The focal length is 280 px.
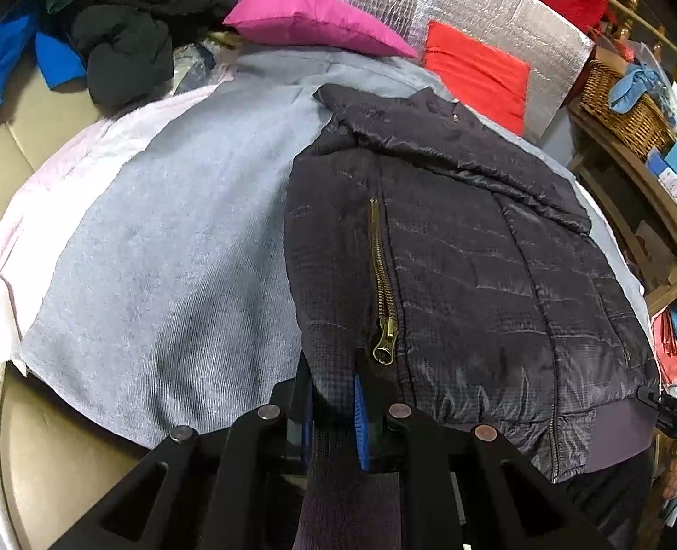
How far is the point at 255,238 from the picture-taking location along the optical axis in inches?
7.69

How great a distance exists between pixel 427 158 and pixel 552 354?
0.226m

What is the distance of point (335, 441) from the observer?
98 millimetres

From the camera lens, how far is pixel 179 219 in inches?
7.73

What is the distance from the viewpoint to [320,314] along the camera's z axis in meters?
0.123

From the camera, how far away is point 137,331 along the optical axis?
14.2cm

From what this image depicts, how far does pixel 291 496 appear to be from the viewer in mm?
97

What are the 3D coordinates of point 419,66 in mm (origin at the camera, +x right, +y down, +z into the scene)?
(195, -489, 507)

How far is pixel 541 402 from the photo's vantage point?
0.144 metres

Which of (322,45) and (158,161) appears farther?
(322,45)

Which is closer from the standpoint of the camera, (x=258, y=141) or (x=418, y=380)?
(x=418, y=380)

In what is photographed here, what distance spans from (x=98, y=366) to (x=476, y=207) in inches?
14.12

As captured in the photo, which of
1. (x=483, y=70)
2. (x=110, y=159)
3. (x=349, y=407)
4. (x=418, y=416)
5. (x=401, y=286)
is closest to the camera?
(x=418, y=416)

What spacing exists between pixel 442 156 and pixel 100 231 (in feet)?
1.126

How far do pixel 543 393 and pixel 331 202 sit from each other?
20.3 centimetres

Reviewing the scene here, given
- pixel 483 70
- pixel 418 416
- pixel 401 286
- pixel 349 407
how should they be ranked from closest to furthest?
1. pixel 418 416
2. pixel 349 407
3. pixel 401 286
4. pixel 483 70

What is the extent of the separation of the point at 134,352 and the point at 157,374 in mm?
23

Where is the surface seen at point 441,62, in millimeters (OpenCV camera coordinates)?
(317, -640, 626)

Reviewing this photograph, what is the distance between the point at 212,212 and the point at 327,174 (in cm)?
9.6

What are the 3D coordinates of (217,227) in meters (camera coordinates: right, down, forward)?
(-0.090, -0.036, 0.196)

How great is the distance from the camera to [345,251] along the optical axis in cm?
16.5

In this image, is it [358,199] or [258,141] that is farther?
[258,141]

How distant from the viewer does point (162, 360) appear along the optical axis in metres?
0.136
